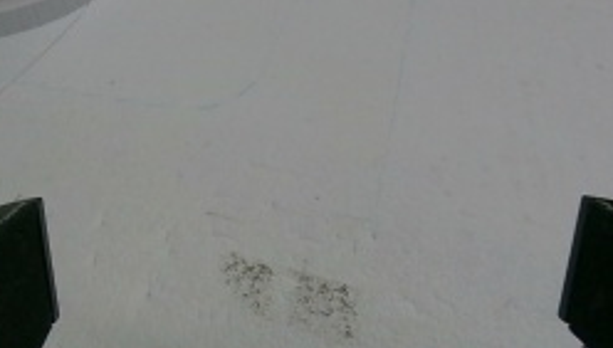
Query: What distance separates the spot at (458,30) from the mat at (344,87) (cm)? Number only.
Result: 8.8
Query: Work out how far the spot at (596,336) is from the spot at (443,35). I need it in cm. Number only.
Result: 24.9
Query: Find which of the spot at (117,92) and the spot at (443,35) lies farther from the camera.
Result: spot at (443,35)
Query: depth from camera for the mat at (344,87)
I need it in cm. Number only.
Result: 27.9
